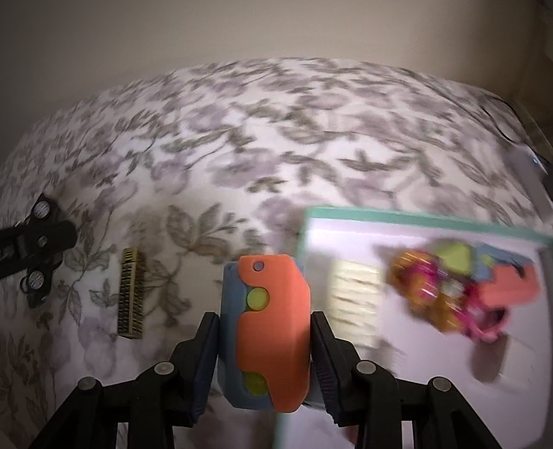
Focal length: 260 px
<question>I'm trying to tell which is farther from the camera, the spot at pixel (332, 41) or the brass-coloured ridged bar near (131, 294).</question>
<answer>spot at pixel (332, 41)</answer>
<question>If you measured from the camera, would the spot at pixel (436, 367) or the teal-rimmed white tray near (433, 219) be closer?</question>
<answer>spot at pixel (436, 367)</answer>
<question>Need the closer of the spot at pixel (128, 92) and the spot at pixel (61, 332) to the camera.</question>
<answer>spot at pixel (61, 332)</answer>
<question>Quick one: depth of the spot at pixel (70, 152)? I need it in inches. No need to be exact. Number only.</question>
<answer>14</answer>
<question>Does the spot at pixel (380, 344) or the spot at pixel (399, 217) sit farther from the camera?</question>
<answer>spot at pixel (399, 217)</answer>
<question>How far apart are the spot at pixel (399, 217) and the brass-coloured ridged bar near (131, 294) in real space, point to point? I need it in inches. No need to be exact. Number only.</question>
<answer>9</answer>
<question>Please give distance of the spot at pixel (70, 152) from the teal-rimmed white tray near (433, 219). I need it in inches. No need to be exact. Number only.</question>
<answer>21</answer>
